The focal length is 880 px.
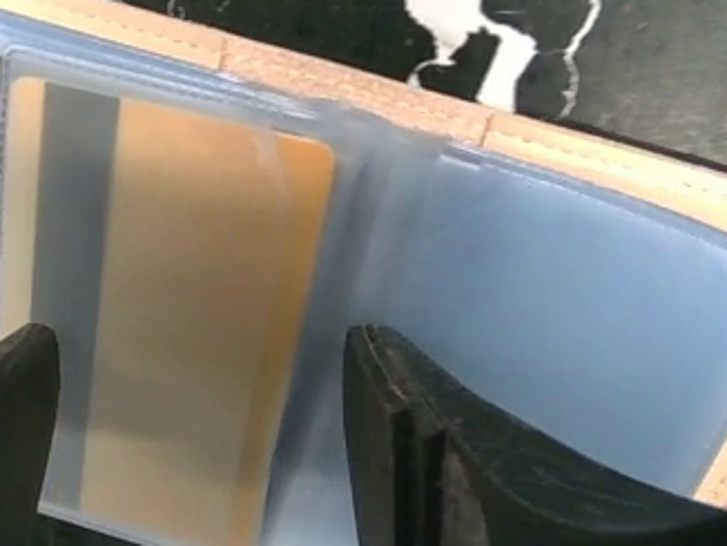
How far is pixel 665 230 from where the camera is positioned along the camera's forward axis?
139 millimetres

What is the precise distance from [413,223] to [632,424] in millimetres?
49

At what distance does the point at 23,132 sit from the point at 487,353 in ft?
0.283

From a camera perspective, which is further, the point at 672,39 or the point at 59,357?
the point at 59,357

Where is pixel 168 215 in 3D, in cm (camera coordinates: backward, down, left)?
(-14.5, -1.0, 3.3)

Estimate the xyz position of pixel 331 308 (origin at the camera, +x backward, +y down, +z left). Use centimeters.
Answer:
(-14.9, 0.6, 0.6)

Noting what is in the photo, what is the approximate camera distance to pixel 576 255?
0.464ft

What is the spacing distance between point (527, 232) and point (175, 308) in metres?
0.060

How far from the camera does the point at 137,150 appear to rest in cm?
14.2

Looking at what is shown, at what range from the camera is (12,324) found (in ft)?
0.518

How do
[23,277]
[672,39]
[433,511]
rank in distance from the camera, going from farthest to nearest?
1. [23,277]
2. [672,39]
3. [433,511]

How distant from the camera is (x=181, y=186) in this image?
143 mm

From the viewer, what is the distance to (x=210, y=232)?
14.5 cm

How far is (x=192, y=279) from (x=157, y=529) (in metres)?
0.061

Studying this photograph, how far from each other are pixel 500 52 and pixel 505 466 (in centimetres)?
7.2

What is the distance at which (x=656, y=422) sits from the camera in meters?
0.150

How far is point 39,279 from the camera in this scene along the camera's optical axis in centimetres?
15.3

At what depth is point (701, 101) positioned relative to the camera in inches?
5.32

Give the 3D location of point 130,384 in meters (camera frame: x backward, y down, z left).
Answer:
(-0.159, 0.021, 0.043)

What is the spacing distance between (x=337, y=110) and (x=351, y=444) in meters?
0.055

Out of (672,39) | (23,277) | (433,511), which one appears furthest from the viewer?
(23,277)

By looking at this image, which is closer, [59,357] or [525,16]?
[525,16]

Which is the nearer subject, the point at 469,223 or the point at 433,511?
the point at 433,511
